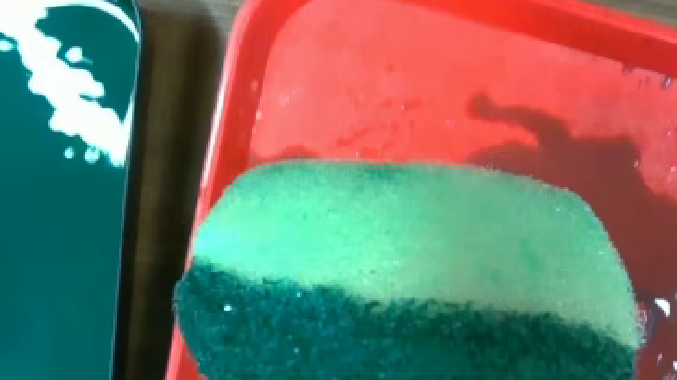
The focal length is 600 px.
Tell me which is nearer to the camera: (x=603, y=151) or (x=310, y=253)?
(x=310, y=253)

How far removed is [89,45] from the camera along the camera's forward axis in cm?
23.8

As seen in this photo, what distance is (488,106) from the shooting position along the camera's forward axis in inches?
9.61

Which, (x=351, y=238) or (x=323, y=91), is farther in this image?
(x=323, y=91)

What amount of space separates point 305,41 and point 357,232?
0.609ft

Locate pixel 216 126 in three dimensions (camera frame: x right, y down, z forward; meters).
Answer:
(-0.044, -0.023, 0.230)

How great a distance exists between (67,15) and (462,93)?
0.497ft

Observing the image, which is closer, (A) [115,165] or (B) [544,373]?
(B) [544,373]

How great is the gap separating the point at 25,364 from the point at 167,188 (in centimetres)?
9.4

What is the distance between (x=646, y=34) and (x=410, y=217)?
208 mm

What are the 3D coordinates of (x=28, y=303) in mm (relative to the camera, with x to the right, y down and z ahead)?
(-124, 46, 248)

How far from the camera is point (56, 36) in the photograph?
9.36 inches

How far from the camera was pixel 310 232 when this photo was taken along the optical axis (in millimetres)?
67

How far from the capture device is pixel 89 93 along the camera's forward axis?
240 millimetres

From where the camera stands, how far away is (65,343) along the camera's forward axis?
0.821 feet

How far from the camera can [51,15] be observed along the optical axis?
23.7cm

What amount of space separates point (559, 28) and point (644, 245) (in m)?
0.100

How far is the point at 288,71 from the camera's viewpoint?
0.792ft

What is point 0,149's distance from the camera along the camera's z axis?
242mm

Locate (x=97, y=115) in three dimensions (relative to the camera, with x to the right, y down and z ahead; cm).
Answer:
(-9.1, -2.8, 24.1)

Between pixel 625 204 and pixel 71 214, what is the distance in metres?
0.227
